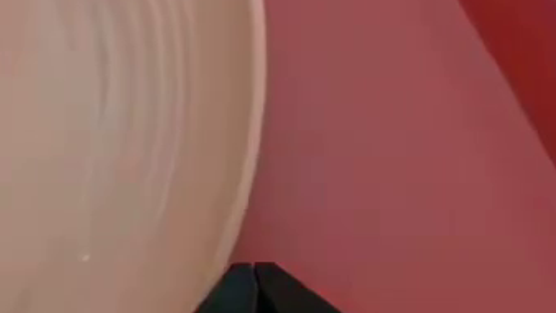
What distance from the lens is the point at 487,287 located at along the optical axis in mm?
142

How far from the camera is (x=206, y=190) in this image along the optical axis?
12.9 cm

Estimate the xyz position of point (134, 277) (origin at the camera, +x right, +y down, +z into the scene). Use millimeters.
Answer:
(-36, 30, 127)

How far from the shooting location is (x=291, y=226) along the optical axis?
13.9 cm

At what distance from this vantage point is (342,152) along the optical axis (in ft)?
0.48

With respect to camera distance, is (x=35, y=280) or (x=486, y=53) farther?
(x=486, y=53)

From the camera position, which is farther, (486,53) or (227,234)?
(486,53)

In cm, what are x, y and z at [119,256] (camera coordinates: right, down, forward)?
(-4.0, 2.5, 12.9)

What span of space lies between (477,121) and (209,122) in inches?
2.84

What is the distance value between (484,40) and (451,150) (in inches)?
1.23

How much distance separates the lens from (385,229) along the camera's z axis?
0.14 meters

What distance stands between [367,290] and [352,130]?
4.2 centimetres

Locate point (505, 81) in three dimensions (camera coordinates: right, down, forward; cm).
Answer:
(5.9, -1.9, 15.2)

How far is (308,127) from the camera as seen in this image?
0.15 metres

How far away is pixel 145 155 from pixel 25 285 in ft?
0.15

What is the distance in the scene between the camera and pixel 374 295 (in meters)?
0.14

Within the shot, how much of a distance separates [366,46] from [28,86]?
0.09 m

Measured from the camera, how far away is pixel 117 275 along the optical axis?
127mm

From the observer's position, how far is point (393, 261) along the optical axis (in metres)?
0.14

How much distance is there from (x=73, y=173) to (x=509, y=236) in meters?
0.12
